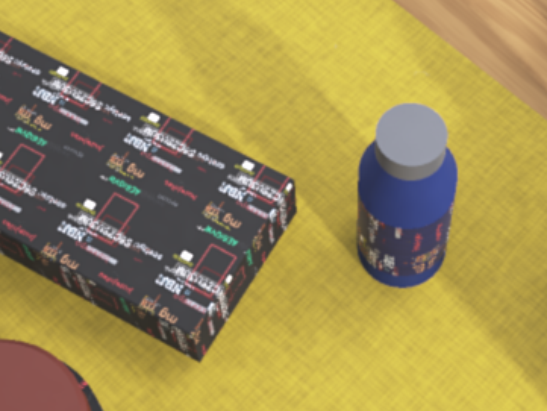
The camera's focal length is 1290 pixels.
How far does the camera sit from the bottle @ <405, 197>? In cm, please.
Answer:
54.7 centimeters.
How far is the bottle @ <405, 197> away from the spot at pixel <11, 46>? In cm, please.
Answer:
22.7 centimeters.
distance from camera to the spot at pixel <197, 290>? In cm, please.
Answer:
59.1 centimeters.
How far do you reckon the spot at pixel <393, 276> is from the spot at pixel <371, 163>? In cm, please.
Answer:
8.3 centimeters.
